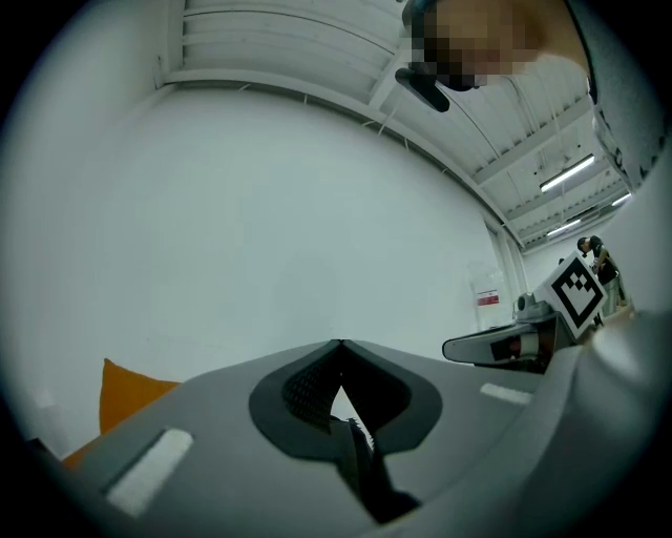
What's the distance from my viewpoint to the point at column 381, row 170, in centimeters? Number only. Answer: 101.3
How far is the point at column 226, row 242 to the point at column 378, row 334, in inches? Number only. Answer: 27.4
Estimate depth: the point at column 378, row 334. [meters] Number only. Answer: 0.630
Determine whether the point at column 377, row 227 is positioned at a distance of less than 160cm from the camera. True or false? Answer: true
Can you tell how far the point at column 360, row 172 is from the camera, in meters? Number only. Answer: 0.909
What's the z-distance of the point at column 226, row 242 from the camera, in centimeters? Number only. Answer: 49.5
